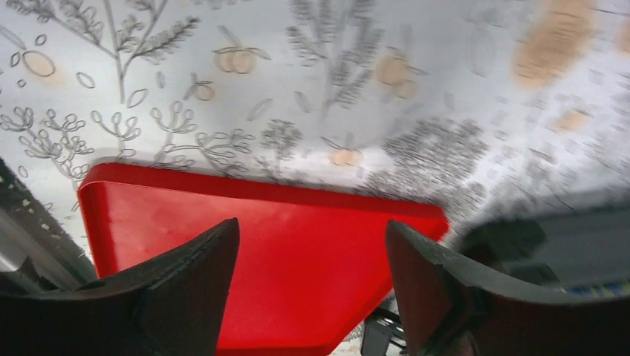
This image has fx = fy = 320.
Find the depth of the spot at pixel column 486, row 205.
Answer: The spot at pixel column 486, row 205 sits 205 mm from the camera.
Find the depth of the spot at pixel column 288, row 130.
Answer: The spot at pixel column 288, row 130 sits 144 mm from the camera.
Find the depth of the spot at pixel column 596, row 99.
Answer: The spot at pixel column 596, row 99 sits 154 mm from the camera.
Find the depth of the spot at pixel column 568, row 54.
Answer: The spot at pixel column 568, row 54 sits 134 mm from the camera.
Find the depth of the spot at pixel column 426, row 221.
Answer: The spot at pixel column 426, row 221 sits 201 mm from the camera.
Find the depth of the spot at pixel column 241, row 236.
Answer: The spot at pixel column 241, row 236 sits 196 mm from the camera.
